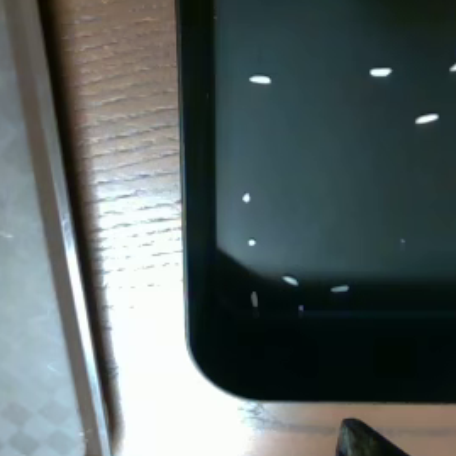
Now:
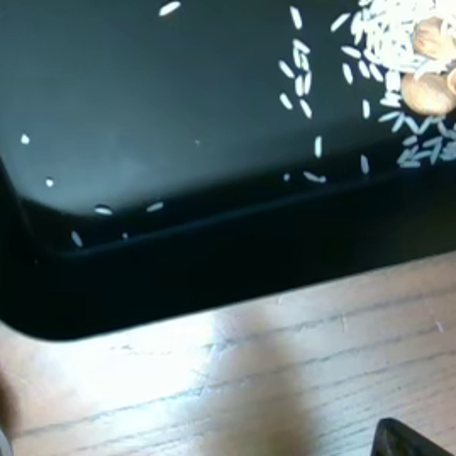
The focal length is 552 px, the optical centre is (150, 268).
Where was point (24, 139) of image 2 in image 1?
[245, 198]
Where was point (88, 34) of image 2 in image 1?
[344, 122]
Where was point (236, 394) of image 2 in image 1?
out of view
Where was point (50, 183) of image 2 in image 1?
[251, 243]
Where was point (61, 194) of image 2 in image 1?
[256, 255]
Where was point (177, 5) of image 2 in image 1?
[434, 118]
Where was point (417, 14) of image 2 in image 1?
out of view
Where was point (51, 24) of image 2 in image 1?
[314, 105]
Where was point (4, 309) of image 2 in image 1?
[199, 354]
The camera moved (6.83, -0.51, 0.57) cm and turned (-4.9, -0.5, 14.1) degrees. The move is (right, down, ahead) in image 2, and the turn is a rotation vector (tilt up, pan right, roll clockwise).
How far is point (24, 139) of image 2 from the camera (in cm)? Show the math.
Match in image 1: (245, 198)
Lens distortion: small
With the camera's turn undone = (245, 198) rotated by (4.9, 0.5, -14.1) degrees = (225, 128)
Shift in x = 225 - 24 = 201 px
Pixels from centre = 225 - 150 = 75 px
Depth = (focal length * move right - pixels from centre * move ahead) / shift = (552 * 6.83 - 75 * 0.57) / 201 = (3770.16 - 42.75) / 201 = 3727.41 / 201 = 18.5 cm
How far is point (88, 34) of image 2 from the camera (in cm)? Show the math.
Match in image 1: (344, 122)
Lens distortion: small
With the camera's turn undone = (344, 122) rotated by (4.9, 0.5, -14.1) degrees = (307, 25)
Shift in x = 307 - 88 = 219 px
Pixels from centre = 307 - 150 = 157 px
Depth = (focal length * move right - pixels from centre * move ahead) / shift = (552 * 6.83 - 157 * 0.57) / 219 = (3770.16 - 89.49) / 219 = 3680.67 / 219 = 16.8 cm
